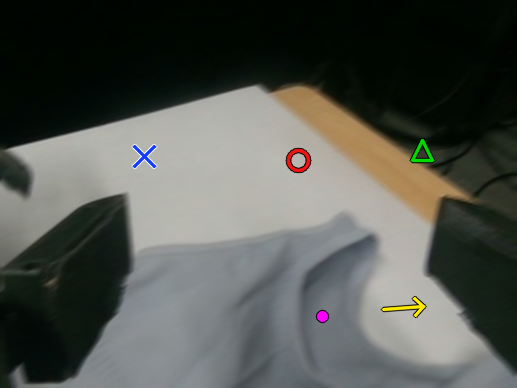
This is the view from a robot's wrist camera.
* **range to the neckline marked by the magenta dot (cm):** 27.0
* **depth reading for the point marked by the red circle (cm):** 43.1
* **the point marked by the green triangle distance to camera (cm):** 157.2
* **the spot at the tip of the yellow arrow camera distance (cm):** 29.5
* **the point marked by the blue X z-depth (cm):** 42.6
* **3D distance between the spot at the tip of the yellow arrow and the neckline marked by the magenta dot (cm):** 9.2
